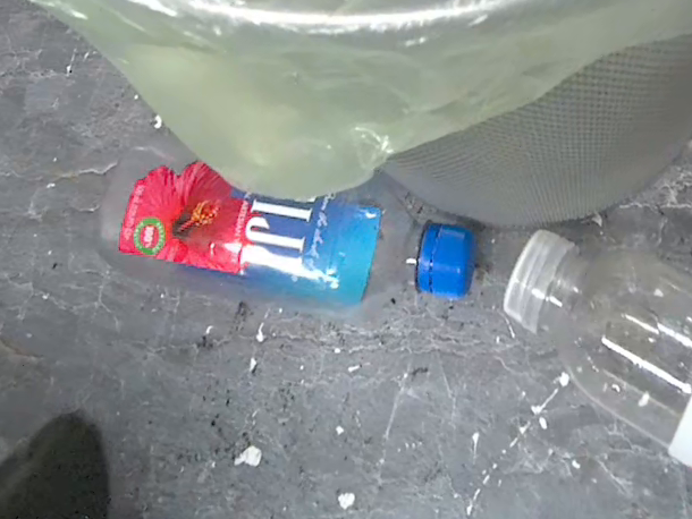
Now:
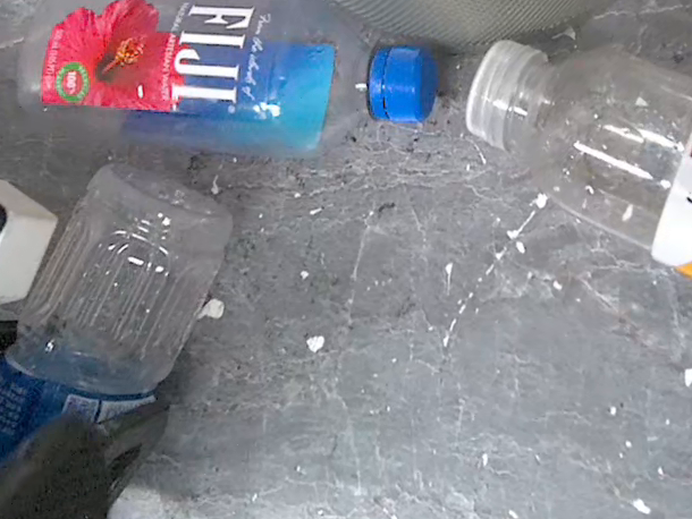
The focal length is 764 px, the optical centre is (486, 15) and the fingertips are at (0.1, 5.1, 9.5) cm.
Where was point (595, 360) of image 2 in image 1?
out of view
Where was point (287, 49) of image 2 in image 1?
[347, 222]
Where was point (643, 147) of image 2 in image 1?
[659, 339]
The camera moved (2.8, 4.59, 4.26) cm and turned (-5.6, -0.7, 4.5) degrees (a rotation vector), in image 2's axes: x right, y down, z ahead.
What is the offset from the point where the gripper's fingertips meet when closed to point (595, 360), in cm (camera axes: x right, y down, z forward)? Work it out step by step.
Same point in image 1: out of view, so can't triangulate
Depth by eye ≈ 30.7 cm
Right of the camera ≈ 4.4 cm
Down from the camera ≈ 13.0 cm
Offset = (right, down, depth) - fingertips = (4.4, 13.0, 30.7) - (0.1, 5.1, 9.5) = (4.3, 7.9, 21.2) cm
Between the fingers? no
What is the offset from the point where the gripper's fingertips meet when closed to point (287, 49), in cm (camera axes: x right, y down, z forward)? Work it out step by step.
Same point in image 1: (347, 222)
Lens distortion: small, but non-square pixels can throw off triangulation
Depth by eye ≈ 30.9 cm
Right of the camera = (x - centre x) * depth / focal length = (287 - 486) * 30.9 / 764 = -8.0 cm
Down from the camera = (y - centre y) * depth / focal length = (49 - 15) * 30.9 / 764 = 1.4 cm
Offset = (right, down, depth) - fingertips = (-8.0, 1.4, 30.9) - (0.1, 5.1, 9.5) = (-8.1, -3.7, 21.4) cm
Between the fingers? no
